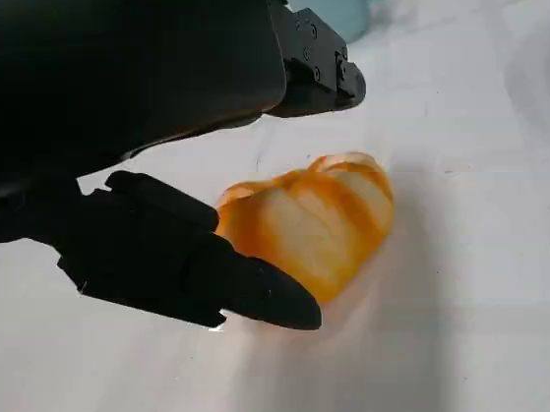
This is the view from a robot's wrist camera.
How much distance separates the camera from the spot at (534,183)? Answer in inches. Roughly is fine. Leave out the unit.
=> 7
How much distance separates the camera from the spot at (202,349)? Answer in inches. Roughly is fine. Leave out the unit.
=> 9
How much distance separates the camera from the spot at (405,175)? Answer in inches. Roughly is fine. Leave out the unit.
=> 9
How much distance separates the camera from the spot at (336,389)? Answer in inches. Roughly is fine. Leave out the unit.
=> 7
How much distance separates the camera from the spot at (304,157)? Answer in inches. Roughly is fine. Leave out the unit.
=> 11
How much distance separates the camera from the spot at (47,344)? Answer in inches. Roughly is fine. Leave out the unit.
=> 11
